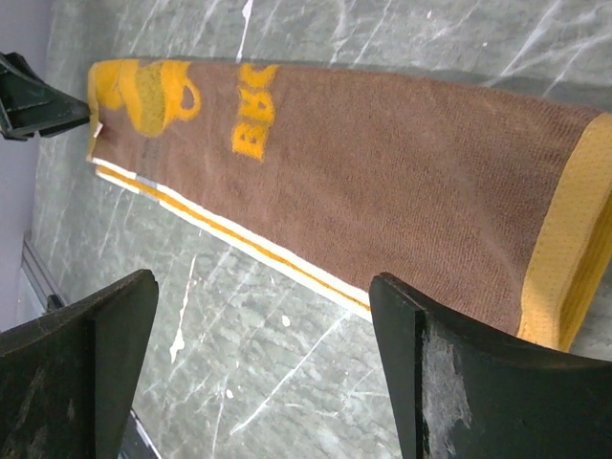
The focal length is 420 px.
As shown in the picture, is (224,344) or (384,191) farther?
(224,344)

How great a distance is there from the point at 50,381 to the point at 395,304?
0.085 metres

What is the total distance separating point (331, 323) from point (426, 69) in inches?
5.98

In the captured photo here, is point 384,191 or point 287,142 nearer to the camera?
point 384,191

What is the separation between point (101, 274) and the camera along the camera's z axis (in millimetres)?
497

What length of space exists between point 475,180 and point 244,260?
18.2 cm

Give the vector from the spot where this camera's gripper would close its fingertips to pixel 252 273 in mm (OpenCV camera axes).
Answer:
(-24, 15, 156)

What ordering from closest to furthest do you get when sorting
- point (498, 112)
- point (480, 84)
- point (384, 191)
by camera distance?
1. point (498, 112)
2. point (480, 84)
3. point (384, 191)

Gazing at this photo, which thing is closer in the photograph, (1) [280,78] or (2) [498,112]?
(2) [498,112]

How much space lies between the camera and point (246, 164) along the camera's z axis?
293mm

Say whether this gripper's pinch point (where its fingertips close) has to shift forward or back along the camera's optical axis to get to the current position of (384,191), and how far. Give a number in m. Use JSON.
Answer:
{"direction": "forward", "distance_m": 0.068}

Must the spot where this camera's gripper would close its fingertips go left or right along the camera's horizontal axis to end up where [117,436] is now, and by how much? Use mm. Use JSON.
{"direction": "left", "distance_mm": 36}

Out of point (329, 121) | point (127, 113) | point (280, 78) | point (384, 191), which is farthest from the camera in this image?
point (127, 113)

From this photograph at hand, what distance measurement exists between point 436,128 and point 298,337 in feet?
0.513

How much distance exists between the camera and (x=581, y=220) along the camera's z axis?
14.4cm

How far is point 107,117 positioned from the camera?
0.447 meters

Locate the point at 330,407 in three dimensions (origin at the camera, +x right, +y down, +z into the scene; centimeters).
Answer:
(1.5, 11.1, 25.9)

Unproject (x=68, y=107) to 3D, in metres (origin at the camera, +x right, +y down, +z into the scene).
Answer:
(-0.260, -0.134, 0.435)

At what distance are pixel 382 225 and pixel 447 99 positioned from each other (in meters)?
0.068

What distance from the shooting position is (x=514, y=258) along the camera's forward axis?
0.168m

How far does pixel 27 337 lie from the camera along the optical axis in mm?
80

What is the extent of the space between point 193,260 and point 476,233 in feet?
0.807

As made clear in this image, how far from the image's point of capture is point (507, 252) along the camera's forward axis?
0.171 metres

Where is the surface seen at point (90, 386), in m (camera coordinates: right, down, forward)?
(-0.050, 0.036, 0.092)

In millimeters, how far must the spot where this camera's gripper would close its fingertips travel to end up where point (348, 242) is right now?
96

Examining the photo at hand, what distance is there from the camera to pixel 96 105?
0.461 meters

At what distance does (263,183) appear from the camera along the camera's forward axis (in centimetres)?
28.1
